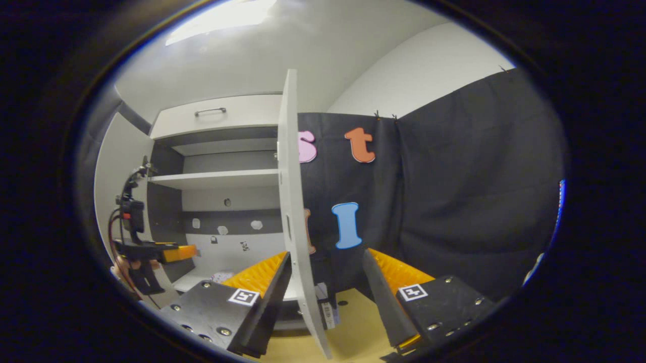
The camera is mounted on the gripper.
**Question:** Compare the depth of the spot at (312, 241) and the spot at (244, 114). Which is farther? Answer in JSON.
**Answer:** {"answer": "spot at (312, 241)"}

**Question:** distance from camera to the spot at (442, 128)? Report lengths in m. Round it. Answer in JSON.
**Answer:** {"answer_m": 0.78}

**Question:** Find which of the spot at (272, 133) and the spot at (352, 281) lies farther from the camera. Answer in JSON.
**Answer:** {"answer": "spot at (352, 281)"}

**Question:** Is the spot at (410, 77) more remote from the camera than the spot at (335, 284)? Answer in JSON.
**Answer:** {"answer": true}

